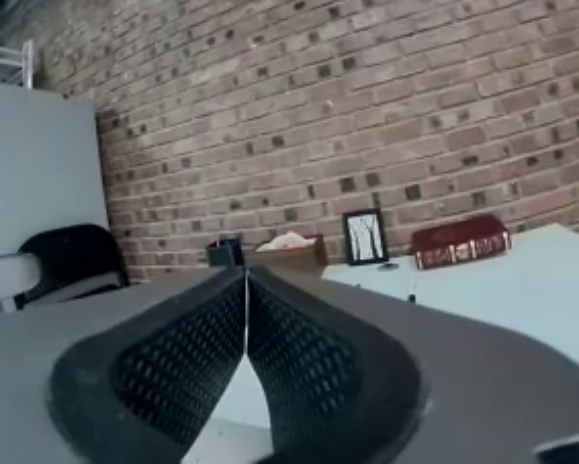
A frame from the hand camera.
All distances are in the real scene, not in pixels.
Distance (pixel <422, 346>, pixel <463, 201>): 89 centimetres
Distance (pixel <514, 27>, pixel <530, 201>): 49 centimetres
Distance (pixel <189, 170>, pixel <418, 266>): 80 centimetres
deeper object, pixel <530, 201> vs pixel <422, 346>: pixel <530, 201>
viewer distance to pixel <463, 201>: 83 centimetres
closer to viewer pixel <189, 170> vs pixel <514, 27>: pixel <514, 27>
